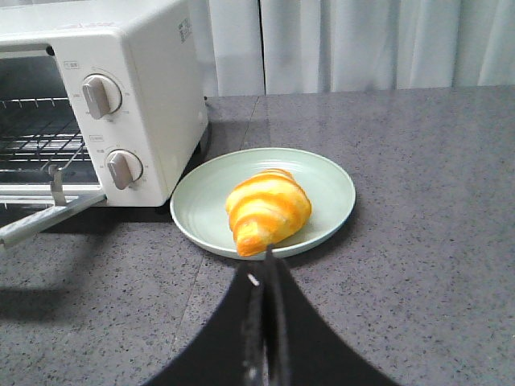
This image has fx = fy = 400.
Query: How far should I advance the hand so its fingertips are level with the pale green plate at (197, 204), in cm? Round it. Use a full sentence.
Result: The forward distance from the fingertips along the approach axis to the pale green plate at (197, 204) is 31 centimeters.
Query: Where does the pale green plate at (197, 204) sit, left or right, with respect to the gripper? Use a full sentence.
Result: Aligning the TCP with the pale green plate at (197, 204) requires a shift to the left.
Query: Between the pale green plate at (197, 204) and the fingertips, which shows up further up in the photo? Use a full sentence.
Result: In the photo, the pale green plate at (197, 204) appears further up.
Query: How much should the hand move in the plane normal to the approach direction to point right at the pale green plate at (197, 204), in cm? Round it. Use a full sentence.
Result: The sideways and vertical offset from the gripper's axis to the pale green plate at (197, 204) is 7 centimeters left and 11 centimeters down.
